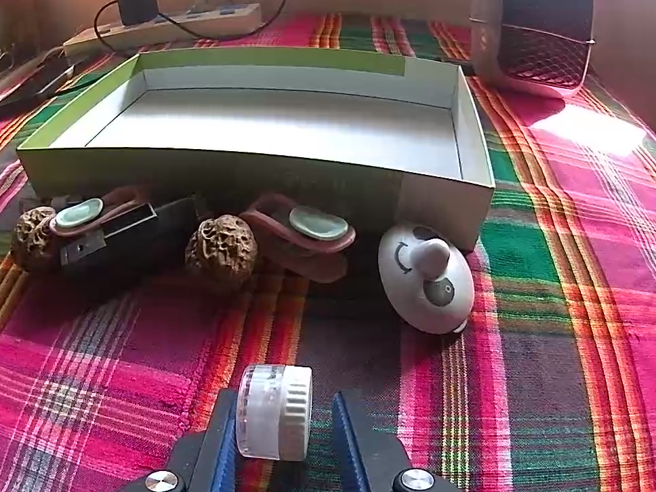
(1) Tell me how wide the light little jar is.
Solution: Just about 2.0 cm.
